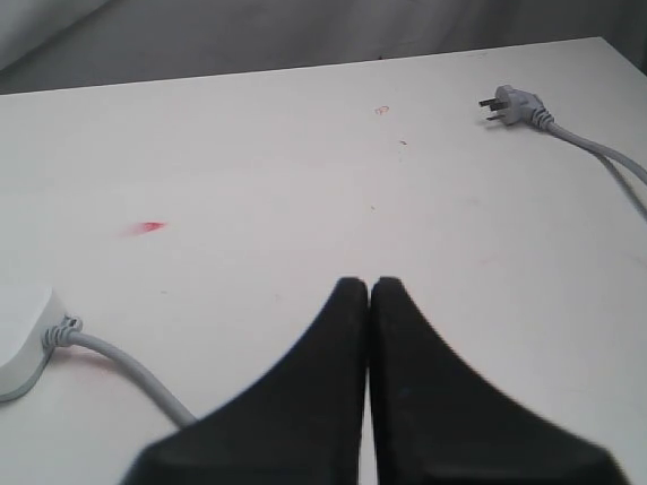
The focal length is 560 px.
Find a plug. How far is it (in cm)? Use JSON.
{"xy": [514, 105], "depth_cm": 50.5}
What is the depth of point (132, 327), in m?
0.350
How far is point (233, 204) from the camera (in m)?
0.450
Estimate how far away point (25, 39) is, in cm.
87.7
